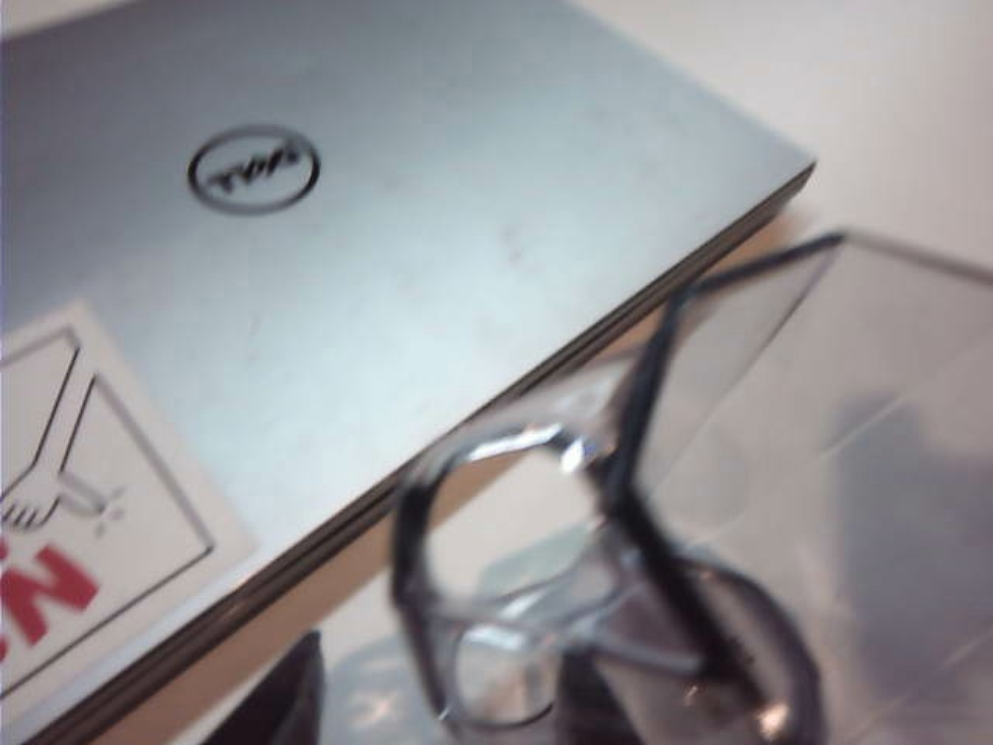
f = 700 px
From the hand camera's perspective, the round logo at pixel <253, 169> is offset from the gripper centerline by 27mm up.
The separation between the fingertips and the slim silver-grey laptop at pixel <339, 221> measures 155mm.
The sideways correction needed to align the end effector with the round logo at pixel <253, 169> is 74mm left.
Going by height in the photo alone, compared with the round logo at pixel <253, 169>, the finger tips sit lower.
